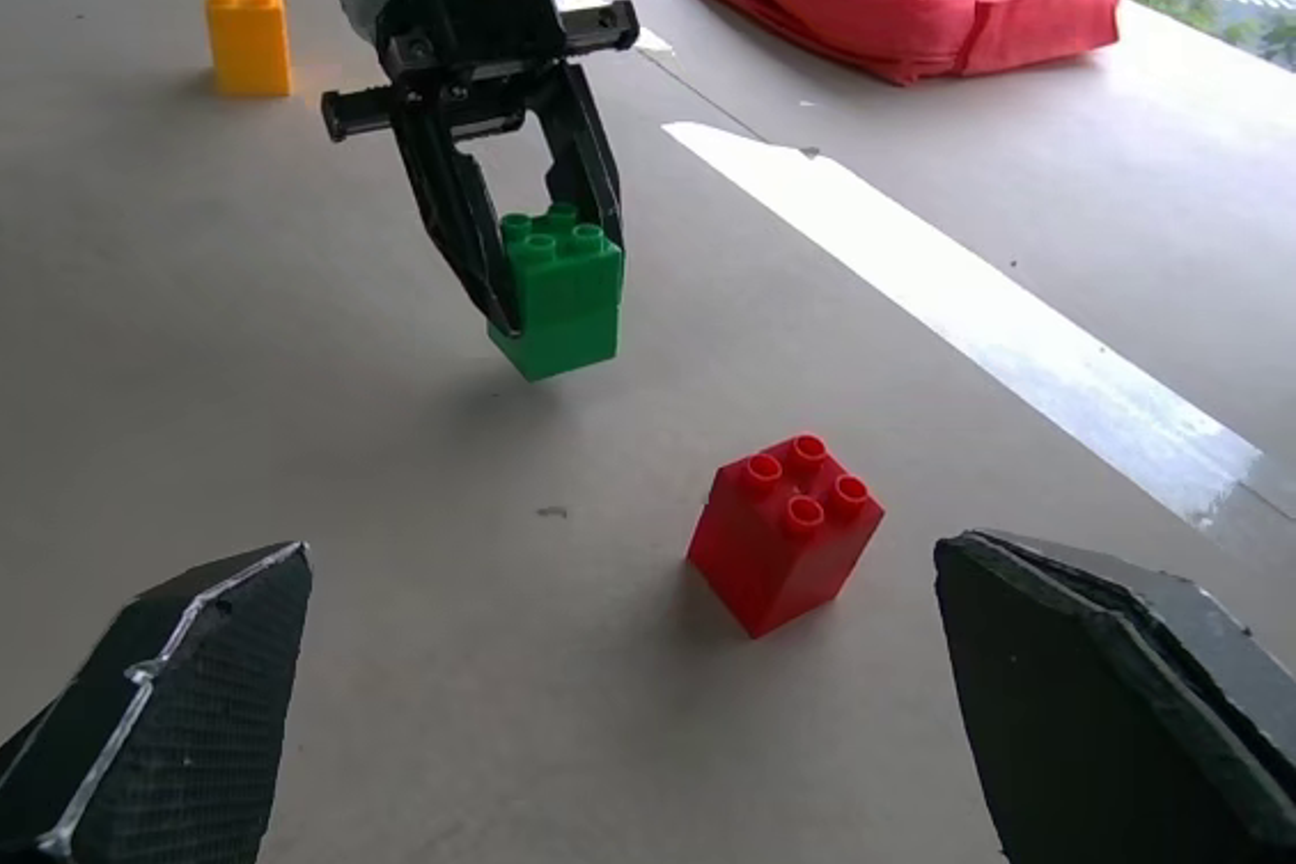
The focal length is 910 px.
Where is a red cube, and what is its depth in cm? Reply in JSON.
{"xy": [787, 523], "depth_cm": 20.4}
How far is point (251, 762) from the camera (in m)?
0.082
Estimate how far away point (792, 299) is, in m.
0.328
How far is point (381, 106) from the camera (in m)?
0.257
